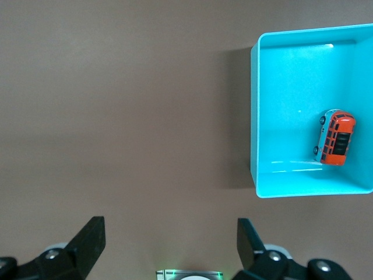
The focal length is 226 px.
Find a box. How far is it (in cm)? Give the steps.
Position in the image: (254, 116)
Endpoints: (311, 29), (311, 195)
Size in pixels = 195 − 29 = 166 px
True size ≈ 31.9 cm
Distance from the camera = focal length × true size / size in pixels = 226 × 31.9 / 166 = 43.4 cm
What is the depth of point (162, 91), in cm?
51.8
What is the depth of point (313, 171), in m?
0.556
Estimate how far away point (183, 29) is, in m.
0.481
